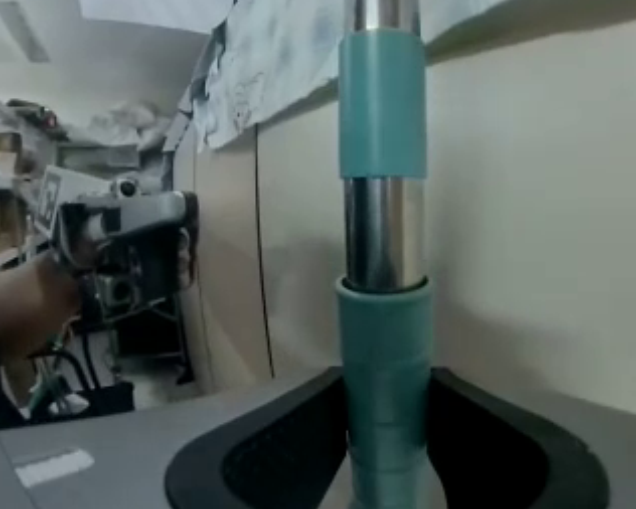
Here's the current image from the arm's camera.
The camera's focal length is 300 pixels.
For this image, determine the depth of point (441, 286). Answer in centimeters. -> 17.9cm.
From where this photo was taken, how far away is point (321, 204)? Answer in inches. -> Around 11.9in.
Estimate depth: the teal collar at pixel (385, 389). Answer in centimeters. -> About 8.5cm from the camera.
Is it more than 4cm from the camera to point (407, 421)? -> Yep.
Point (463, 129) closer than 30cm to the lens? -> Yep.
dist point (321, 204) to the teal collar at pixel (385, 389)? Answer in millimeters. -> Straight line: 235mm.
